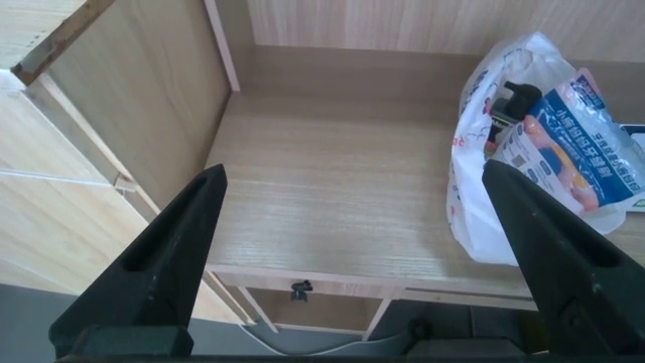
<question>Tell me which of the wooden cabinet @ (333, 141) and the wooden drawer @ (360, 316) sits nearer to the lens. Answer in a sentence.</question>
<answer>The wooden cabinet is in front.</answer>
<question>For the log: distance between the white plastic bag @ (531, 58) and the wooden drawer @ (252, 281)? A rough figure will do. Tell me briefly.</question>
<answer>Close to 564 millimeters.</answer>
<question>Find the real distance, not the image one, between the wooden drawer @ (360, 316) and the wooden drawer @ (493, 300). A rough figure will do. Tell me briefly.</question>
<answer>~522 millimeters</answer>
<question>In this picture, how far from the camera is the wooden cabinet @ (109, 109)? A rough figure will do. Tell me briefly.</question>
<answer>Depth: 340 millimeters.</answer>
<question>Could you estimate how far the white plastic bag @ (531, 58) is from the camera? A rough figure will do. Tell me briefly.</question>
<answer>529 millimeters from the camera.</answer>
